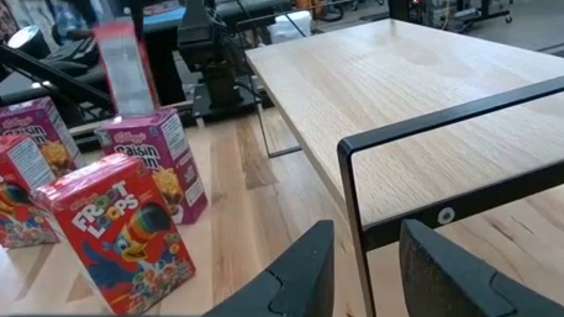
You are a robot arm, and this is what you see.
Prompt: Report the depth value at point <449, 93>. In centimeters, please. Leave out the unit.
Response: 25.0

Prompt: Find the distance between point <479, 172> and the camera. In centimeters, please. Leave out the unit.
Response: 16.2

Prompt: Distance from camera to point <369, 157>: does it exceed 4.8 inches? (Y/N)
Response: Y.

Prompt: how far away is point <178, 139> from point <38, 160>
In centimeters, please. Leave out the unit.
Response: 16.1

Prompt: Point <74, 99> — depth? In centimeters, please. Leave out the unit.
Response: 73.5

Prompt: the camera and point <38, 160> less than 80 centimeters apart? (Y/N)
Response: Y.

